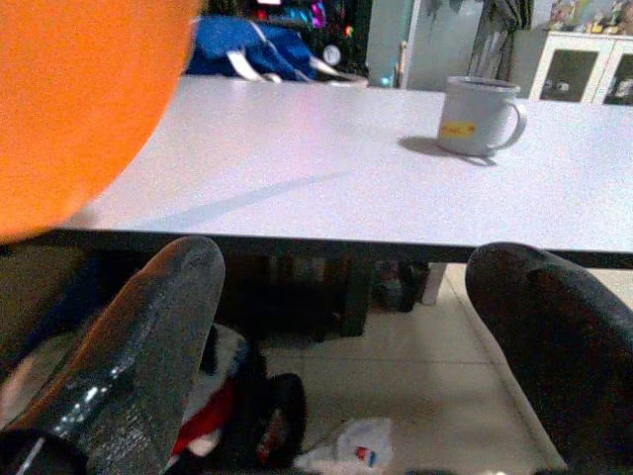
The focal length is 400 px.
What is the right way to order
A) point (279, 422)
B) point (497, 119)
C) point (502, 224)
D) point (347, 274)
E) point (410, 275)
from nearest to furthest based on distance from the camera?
1. point (502, 224)
2. point (497, 119)
3. point (279, 422)
4. point (347, 274)
5. point (410, 275)

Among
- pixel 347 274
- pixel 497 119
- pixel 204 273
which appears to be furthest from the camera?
pixel 347 274

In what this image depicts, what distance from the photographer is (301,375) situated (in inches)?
39.17

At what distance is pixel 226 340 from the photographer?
31.33 inches

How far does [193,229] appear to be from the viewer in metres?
0.25

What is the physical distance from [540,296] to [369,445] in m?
0.88

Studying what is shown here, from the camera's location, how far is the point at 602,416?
0.06m

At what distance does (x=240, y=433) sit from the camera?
705 millimetres

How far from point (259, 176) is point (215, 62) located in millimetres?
667

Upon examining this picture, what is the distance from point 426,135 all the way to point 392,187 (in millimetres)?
211

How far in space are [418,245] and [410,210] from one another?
5.4 centimetres

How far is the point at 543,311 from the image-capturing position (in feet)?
0.24

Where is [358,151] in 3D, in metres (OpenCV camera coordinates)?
(0.044, -0.087, 0.428)

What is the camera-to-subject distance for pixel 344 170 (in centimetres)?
36.9

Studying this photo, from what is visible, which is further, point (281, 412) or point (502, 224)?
point (281, 412)

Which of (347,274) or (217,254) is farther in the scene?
(347,274)

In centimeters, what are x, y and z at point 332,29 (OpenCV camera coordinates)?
(4.4, -59.7, 116.1)

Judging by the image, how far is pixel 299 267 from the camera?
1170 millimetres

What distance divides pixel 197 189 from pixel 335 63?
2.922 ft

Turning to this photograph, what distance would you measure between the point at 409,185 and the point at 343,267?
747 mm

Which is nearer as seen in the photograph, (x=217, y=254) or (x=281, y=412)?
(x=217, y=254)

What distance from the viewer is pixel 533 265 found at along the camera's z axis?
2.97 inches

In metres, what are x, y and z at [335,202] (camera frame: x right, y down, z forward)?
(0.014, -0.024, 0.304)
